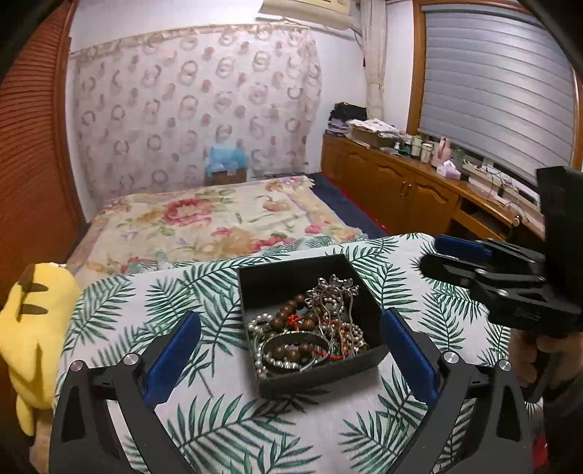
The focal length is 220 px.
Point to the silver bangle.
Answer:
(296, 347)

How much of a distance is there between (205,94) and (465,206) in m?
2.088

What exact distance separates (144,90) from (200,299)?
1.974m

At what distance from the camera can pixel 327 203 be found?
3.929ft

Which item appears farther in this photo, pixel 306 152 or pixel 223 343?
pixel 306 152

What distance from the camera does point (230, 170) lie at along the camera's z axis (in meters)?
1.771

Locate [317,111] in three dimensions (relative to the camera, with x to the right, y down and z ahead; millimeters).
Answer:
(260, -1363, 1921)

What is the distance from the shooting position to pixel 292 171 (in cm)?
213.4

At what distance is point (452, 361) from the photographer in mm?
58

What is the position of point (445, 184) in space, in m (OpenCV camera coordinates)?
(0.906, -0.376, 1.051)

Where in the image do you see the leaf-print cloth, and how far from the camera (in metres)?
(204, 412), 0.155 metres

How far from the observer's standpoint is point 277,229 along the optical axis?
939 millimetres

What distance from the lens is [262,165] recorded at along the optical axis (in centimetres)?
201.8

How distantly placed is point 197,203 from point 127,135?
116.2cm

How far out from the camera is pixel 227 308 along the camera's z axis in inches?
10.20

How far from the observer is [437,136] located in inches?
54.39

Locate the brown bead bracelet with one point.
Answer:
(293, 315)

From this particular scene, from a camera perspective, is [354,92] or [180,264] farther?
[354,92]

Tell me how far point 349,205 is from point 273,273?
1.018 metres

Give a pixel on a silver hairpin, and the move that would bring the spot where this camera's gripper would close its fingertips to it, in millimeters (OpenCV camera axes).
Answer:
(333, 295), offset (48, 19, 117)

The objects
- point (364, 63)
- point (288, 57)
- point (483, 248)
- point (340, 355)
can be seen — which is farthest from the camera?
point (364, 63)

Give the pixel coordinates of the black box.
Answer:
(292, 279)
